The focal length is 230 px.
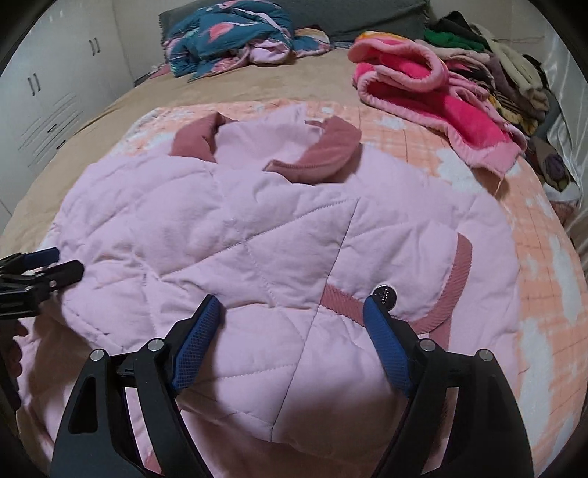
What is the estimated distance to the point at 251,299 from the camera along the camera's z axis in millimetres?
101

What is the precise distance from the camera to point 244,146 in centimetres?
25.8

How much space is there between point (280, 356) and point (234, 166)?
0.694 feet

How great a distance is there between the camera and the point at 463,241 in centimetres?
10.1

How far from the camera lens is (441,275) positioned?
97mm

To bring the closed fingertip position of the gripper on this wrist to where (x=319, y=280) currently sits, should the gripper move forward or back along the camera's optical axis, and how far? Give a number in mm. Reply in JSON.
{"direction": "back", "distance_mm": 20}

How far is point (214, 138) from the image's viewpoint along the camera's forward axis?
256 millimetres

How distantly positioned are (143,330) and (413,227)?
15.1 cm

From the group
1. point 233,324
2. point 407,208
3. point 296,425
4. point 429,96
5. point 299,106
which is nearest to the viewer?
point 296,425

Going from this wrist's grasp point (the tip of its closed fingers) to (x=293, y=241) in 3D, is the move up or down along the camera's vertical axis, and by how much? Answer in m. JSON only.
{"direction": "up", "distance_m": 0.037}

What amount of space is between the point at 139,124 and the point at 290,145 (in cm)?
44.8

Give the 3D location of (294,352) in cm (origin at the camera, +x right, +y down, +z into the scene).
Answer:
(0.1, 4.7, 8.7)

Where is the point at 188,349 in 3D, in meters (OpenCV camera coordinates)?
(-0.038, 0.040, 0.069)

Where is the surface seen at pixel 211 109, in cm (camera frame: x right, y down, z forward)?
(-18.1, -29.3, 41.1)

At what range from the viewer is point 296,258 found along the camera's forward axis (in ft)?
0.364

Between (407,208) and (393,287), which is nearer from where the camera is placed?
(393,287)

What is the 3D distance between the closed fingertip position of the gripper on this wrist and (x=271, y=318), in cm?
3.5

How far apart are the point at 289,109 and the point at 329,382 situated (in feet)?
1.093

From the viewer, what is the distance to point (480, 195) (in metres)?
0.155

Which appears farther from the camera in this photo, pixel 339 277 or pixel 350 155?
pixel 350 155

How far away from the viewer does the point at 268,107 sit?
378 millimetres

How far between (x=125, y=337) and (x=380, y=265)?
0.134 meters

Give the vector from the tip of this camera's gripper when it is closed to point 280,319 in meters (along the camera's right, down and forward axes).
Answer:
(-0.007, -0.002, -0.033)

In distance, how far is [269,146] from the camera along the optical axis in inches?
10.10

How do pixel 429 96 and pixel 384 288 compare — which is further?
pixel 429 96

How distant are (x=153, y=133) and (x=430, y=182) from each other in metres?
0.511

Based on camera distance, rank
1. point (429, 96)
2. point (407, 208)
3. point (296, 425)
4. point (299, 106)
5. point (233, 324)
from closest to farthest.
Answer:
point (296, 425), point (233, 324), point (407, 208), point (299, 106), point (429, 96)
